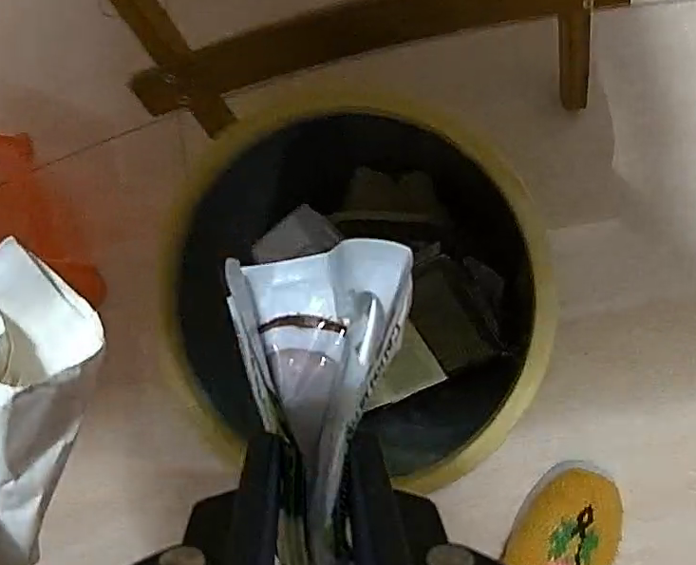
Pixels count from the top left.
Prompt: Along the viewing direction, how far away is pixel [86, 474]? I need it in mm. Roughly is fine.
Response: 663 mm.

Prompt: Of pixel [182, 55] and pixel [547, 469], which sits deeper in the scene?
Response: Pixel [547, 469].

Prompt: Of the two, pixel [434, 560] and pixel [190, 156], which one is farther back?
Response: Pixel [190, 156].

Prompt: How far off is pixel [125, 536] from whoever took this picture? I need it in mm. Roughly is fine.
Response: 649 mm.

